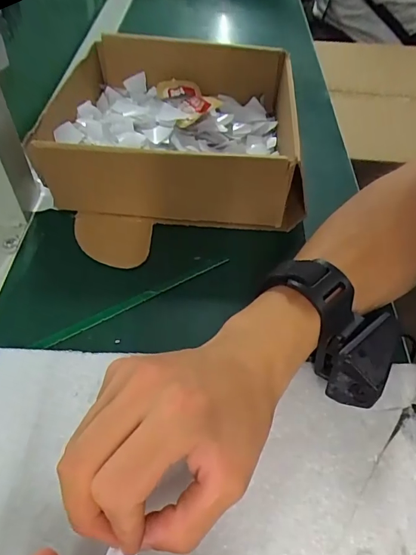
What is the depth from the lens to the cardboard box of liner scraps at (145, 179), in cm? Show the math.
Edges: (24, 147), (299, 147)
Actual span parallel to the image plane: about 27.6 cm
Span in the image = 299 - 24 = 275 px
Focal length: about 420 px
Depth = focal length * actual span / span in the image = 420 * 27.6 / 275 = 42.2 cm
